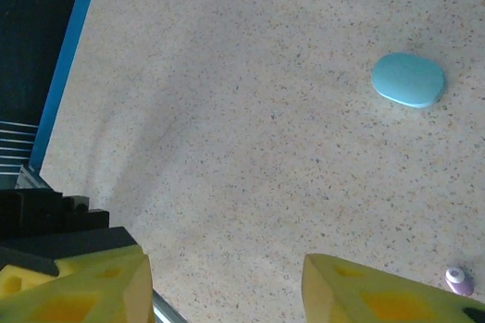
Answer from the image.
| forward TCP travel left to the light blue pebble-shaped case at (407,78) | 0.230 m |
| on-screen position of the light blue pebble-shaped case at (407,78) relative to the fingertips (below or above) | above |
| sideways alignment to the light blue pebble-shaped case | right by 0.157 m |
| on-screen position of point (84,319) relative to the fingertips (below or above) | below |
